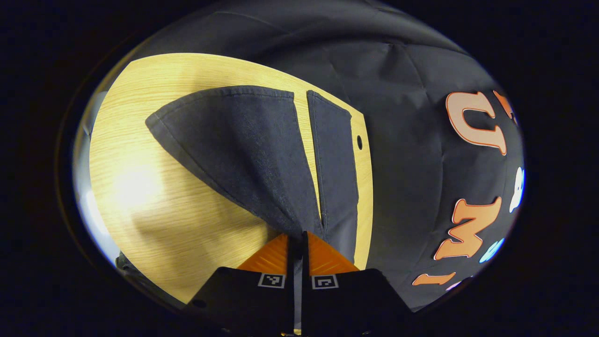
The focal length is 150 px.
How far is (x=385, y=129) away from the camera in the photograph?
0.59 metres

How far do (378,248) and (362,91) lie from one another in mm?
970

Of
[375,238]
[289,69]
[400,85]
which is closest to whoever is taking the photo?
[400,85]

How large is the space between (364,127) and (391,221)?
0.55 m

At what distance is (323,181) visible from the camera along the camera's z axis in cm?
29.9

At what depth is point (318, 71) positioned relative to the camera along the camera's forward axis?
0.56 m

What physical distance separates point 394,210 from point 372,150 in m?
0.35

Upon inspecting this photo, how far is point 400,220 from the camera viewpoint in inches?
22.83

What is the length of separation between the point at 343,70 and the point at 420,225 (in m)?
0.91

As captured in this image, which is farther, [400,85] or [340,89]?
[340,89]

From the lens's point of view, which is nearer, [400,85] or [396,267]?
[400,85]

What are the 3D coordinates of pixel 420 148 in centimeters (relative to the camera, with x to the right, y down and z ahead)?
(52.1, -11.4, 47.7)

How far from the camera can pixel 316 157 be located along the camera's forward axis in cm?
28.7

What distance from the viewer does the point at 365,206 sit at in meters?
0.58

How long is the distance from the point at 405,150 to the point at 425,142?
0.353 ft

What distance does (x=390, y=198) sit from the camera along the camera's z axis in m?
0.62

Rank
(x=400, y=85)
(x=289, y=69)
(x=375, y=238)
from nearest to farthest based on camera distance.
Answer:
1. (x=400, y=85)
2. (x=289, y=69)
3. (x=375, y=238)

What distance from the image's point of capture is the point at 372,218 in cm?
70.3

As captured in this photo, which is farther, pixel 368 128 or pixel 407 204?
pixel 368 128

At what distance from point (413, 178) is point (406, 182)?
3.8 cm

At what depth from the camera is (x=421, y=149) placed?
0.48 metres

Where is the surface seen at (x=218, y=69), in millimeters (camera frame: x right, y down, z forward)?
(-111, -161, 136)

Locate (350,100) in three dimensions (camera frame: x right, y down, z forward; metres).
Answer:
(0.257, -0.402, 0.637)
